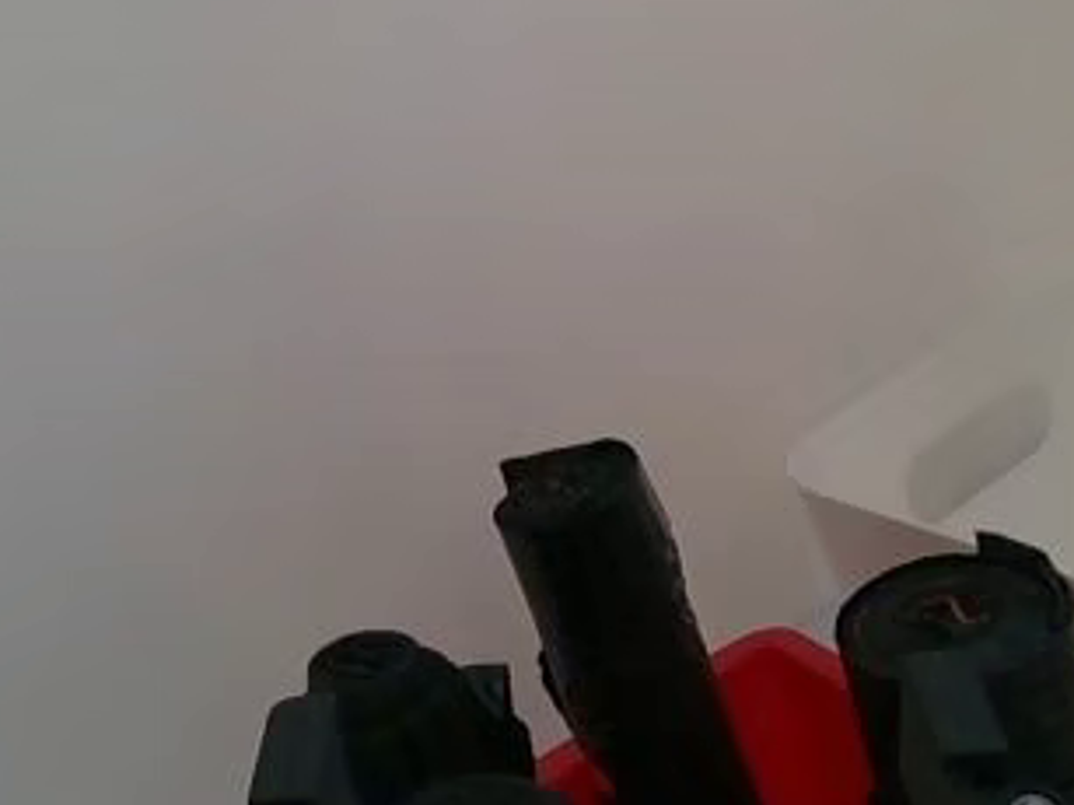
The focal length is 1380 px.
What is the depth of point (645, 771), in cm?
38.4
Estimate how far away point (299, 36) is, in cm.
45.0
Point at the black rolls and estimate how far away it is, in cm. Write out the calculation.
Location: (631, 712)
Edges: (572, 733), (718, 684)
Span in the image = sqrt((718 - 572)^2 + (733 - 684)^2) = 154 px
Real span: about 4.4 cm
Depth = focal length * real span / span in the image = 1380 * 4.4 / 154 = 39.4 cm
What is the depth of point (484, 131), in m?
0.485
